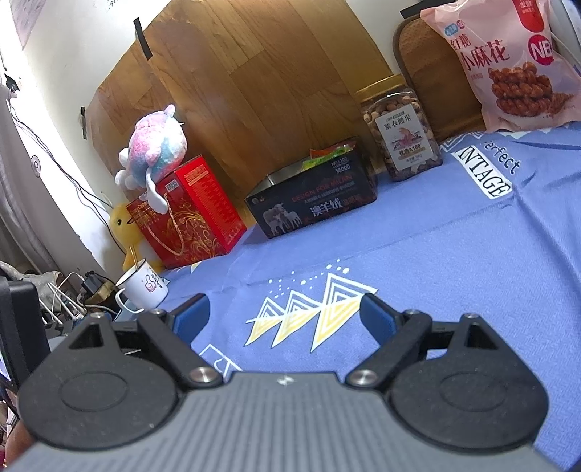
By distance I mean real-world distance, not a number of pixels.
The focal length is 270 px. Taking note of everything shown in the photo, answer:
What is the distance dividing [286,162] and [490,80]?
1.281 feet

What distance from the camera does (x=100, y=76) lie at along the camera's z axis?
44.2 centimetres

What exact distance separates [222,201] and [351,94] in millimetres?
302

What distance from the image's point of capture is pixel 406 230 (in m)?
0.302

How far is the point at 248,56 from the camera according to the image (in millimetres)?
385

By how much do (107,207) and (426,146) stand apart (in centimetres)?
77.0

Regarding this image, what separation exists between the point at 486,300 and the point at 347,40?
40.5 centimetres

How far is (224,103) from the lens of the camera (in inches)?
17.44

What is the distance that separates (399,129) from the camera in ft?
1.144

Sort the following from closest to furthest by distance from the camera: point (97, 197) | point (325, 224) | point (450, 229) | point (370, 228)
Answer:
point (450, 229) → point (370, 228) → point (325, 224) → point (97, 197)

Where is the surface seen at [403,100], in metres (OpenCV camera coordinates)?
(0.164, -0.191, 0.324)

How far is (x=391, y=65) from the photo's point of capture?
0.351 meters

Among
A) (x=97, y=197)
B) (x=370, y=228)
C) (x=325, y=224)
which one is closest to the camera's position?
(x=370, y=228)

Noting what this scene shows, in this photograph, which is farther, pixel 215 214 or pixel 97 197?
pixel 97 197

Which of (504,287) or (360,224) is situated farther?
(360,224)

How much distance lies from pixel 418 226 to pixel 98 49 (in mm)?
755

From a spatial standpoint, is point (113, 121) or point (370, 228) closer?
point (370, 228)

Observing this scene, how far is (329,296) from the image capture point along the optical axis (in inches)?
10.65

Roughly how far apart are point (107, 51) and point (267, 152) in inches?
18.71

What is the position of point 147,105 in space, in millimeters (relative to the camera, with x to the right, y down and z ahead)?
(-289, -267, 457)

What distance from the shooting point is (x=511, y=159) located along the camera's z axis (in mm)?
270

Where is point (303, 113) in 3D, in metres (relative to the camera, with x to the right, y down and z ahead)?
(0.027, -0.207, 0.426)

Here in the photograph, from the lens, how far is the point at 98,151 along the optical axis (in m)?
0.539
